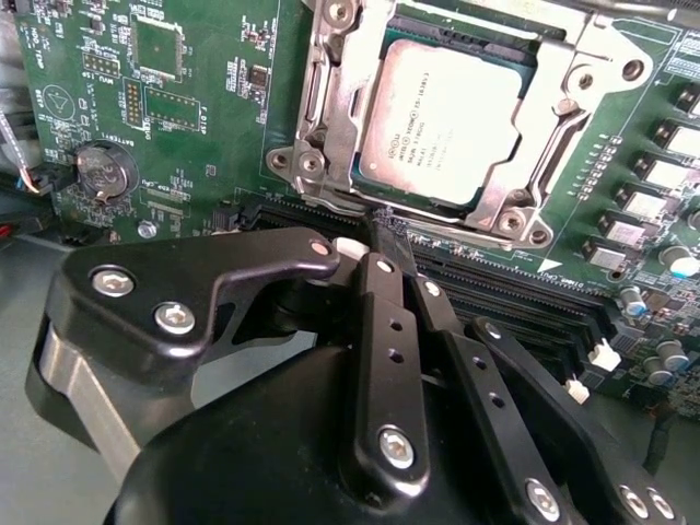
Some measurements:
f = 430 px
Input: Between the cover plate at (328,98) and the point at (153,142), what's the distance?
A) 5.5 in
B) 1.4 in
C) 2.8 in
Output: C) 2.8 in
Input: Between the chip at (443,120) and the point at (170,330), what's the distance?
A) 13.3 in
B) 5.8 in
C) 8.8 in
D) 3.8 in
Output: D) 3.8 in
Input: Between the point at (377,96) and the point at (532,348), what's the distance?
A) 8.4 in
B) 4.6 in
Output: B) 4.6 in
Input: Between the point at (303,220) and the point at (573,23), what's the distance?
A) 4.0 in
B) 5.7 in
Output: A) 4.0 in
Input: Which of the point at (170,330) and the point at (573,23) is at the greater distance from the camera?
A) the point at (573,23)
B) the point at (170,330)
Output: A) the point at (573,23)
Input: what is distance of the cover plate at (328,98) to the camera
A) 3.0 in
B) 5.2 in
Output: B) 5.2 in
